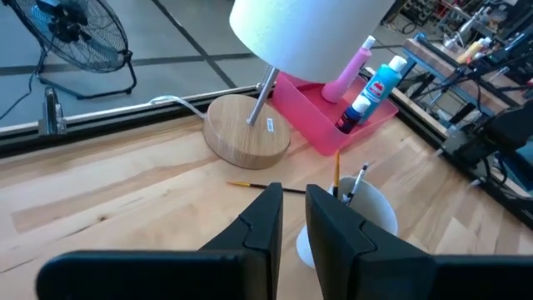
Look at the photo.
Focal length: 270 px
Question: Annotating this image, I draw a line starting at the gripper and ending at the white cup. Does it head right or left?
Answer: right

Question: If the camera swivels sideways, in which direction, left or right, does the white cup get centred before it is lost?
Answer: right

